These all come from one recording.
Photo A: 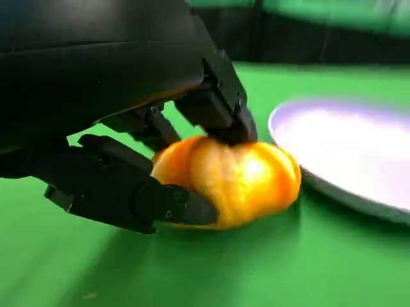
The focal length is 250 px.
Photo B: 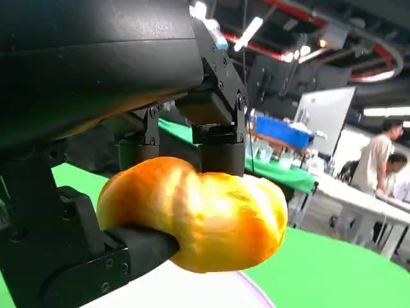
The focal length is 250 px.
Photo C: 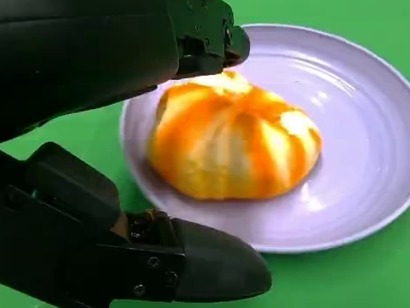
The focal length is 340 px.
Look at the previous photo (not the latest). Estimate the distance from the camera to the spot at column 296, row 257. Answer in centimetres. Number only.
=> 41.9
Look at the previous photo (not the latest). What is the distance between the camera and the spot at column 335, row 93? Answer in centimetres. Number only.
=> 148.3
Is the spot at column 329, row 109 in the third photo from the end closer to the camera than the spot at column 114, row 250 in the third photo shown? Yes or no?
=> No.
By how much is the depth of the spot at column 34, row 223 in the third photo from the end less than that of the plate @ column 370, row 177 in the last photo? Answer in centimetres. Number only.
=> 4.5
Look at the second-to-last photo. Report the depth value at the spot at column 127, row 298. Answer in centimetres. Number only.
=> 21.4
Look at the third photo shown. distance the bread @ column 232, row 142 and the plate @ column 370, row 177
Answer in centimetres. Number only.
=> 9.4
